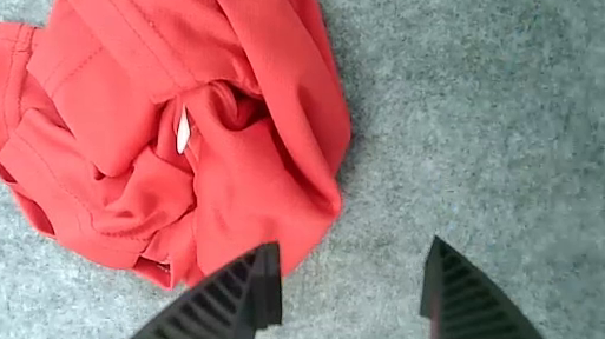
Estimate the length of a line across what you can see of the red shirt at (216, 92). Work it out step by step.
Real size: about 15.9 cm
Edge pixels: (37, 227), (320, 15)
Size in pixels = sqrt((320 - 37)^2 + (227 - 15)^2) = 354 px
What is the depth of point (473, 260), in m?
0.251
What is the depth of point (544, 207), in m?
0.246
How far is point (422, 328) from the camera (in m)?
0.255
